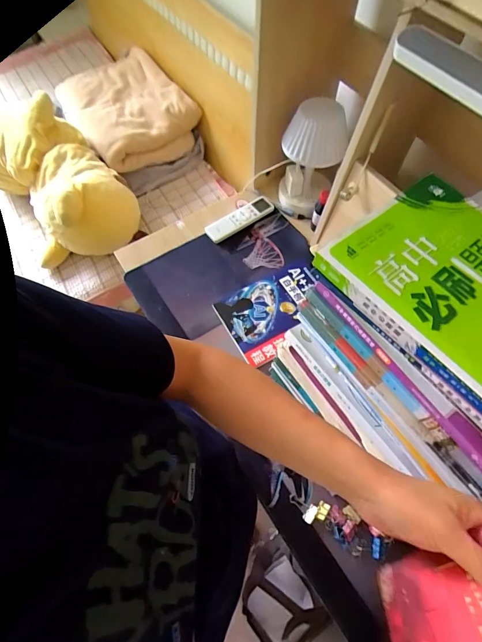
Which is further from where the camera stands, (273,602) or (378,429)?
(273,602)

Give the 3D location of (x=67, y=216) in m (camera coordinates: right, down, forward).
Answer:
(-0.441, -0.267, 0.876)

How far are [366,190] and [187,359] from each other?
1.547ft

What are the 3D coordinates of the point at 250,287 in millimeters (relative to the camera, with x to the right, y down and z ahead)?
(20, -71, 728)

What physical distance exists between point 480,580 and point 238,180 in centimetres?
125.5

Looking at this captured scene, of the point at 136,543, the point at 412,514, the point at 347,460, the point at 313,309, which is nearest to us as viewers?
the point at 136,543

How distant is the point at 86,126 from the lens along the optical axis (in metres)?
1.144

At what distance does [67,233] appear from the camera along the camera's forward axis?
100.8cm

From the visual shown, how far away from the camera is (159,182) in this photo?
1.217 metres

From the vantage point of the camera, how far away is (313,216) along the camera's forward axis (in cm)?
77.1

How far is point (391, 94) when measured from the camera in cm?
50.7

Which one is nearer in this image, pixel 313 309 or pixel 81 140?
pixel 313 309

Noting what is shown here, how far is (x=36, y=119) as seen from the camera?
106.2 centimetres

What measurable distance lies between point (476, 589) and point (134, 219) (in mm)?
1117

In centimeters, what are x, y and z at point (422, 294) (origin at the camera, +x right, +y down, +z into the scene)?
(18.1, -2.7, 34.3)

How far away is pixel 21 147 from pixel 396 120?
101.2 cm

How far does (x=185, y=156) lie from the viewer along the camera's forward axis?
120.9 cm

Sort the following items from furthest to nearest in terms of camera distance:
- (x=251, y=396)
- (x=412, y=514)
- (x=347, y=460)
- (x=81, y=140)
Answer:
1. (x=81, y=140)
2. (x=251, y=396)
3. (x=347, y=460)
4. (x=412, y=514)

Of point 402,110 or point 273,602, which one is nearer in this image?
point 402,110

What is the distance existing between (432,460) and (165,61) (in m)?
1.369

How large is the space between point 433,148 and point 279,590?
1.043 metres

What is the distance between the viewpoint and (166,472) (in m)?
0.258

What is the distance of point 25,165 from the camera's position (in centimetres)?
99.4
